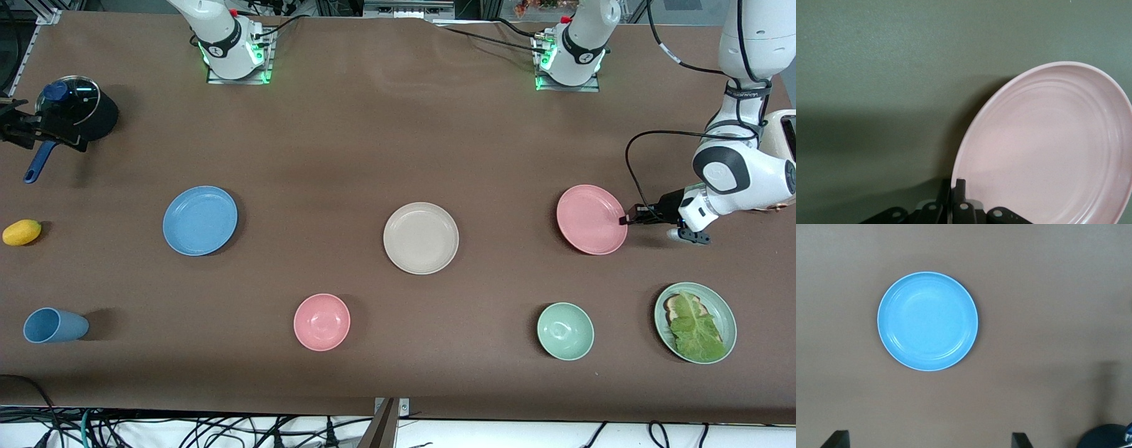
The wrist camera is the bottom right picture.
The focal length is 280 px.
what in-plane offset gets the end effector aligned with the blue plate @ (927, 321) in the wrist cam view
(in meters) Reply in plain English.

Approximately 0.033m to the left and 0.049m up.

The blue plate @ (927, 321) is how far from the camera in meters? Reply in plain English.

Its depth is about 0.562m.

